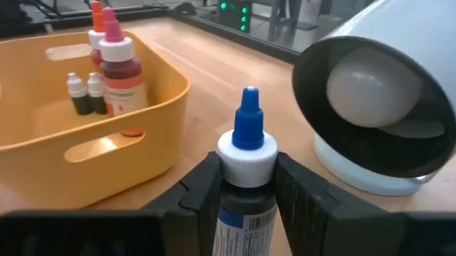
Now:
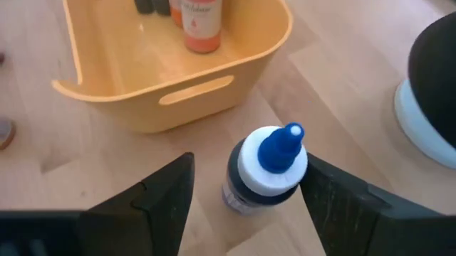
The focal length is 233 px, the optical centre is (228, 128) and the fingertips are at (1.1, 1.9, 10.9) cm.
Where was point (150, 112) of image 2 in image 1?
[57, 170]
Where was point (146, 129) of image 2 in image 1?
[60, 204]
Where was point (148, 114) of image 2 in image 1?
[56, 175]
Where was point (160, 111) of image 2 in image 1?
[70, 170]
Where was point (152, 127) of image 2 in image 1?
[68, 201]
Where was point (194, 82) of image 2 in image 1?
[100, 132]
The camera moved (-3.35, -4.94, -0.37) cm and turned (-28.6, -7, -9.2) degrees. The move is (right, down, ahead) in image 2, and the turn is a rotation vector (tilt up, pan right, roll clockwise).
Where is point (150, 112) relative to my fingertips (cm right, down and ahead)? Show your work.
Same point in image 1: (57, 170)
Lens distortion: small
Without the rotation = (57, 170) rotated by (28.6, 7, 9.2) degrees = (93, 26)
Disparity in y = 26 − 112 = -86 px
Pixels from centre = 26 − 128 = -102 px
Depth = (focal length × move down − pixels from centre × move ahead) / disparity = (233 × (-4.94) − (-102) × (-0.37)) / (-86) = (-1151.02 − 37.74) / (-86) = -1188.76 / (-86) = 13.8 cm
Right of the camera = (x − centre x) × depth / focal length = (150 − 228) × 13.8 / 233 = -4.6 cm
Down from the camera = (y − centre y) × depth / focal length = (112 − 128) × 13.8 / 233 = -0.9 cm
Offset = (right, down, depth) − fingertips = (-4.6, -0.9, 13.8) − (1.1, 1.9, 10.9) = (-5.7, -2.8, 2.9) cm
Between the fingers? no
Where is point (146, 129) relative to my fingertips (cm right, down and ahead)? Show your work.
Same point in image 1: (60, 204)
Lens distortion: small
Without the rotation = (60, 204) rotated by (28.6, 7, 9.2) degrees = (101, 60)
Disparity in y = 60 − 129 = -69 px
Pixels from centre = 60 − 128 = -68 px
Depth = (focal length × move down − pixels from centre × move ahead) / disparity = (233 × (-4.94) − (-68) × (-0.37)) / (-69) = (-1151.02 − 25.16) / (-69) = -1176.18 / (-69) = 17.0 cm
Right of the camera = (x − centre x) × depth / focal length = (146 − 228) × 17.0 / 233 = -6.0 cm
Down from the camera = (y − centre y) × depth / focal length = (129 − 128) × 17.0 / 233 = 0.1 cm
Offset = (right, down, depth) − fingertips = (-6.0, 0.1, 17.0) − (1.1, 1.9, 10.9) = (-7.1, -1.8, 6.1) cm
Between the fingers? no
